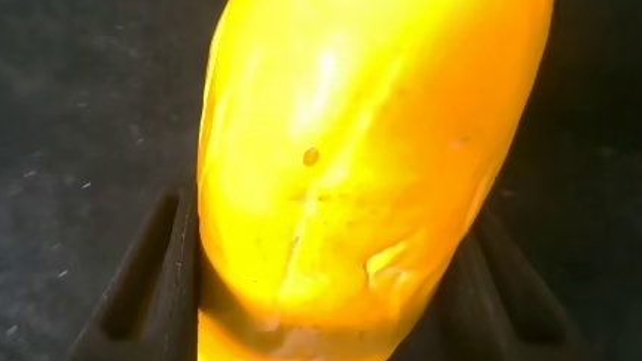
[request] Tell me which of the surface at [48, 140] and the long yellow mango located at [370, 147] is more distant from the lens.
[reply] surface at [48, 140]
[request] Is the distance from the camera to the surface at [604, 124] smaller than the distance from the camera to the surface at [277, 329]?
[reply] no
[request] How far back from the lens is the surface at [459, 223] (cm)? A rough figure will do. Just the number.
[reply] 10
[request] Estimate the camera's range to the surface at [88, 283]. (Unit: cm) A rough figure will do. Just the number.
[reply] 16
